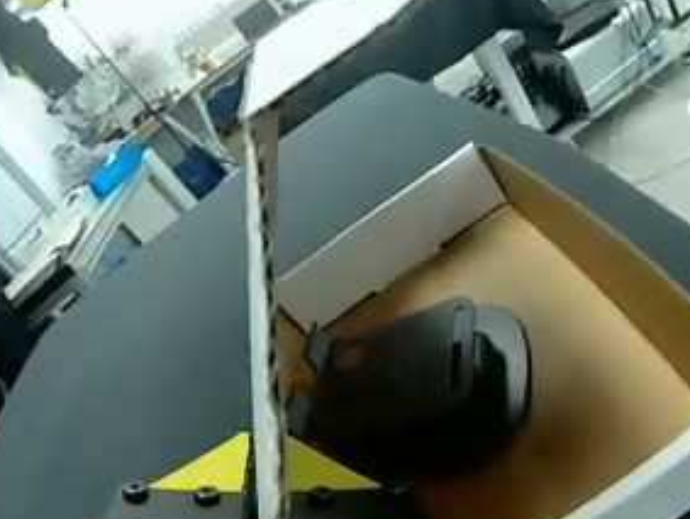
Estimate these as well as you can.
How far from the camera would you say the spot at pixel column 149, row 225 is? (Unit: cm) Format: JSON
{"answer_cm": 339}
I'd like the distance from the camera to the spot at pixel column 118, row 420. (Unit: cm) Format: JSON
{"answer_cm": 37}
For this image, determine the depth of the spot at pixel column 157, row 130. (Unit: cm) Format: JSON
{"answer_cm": 398}
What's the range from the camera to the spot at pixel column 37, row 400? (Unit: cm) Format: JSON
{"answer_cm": 52}
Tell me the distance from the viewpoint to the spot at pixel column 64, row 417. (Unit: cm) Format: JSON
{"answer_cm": 44}
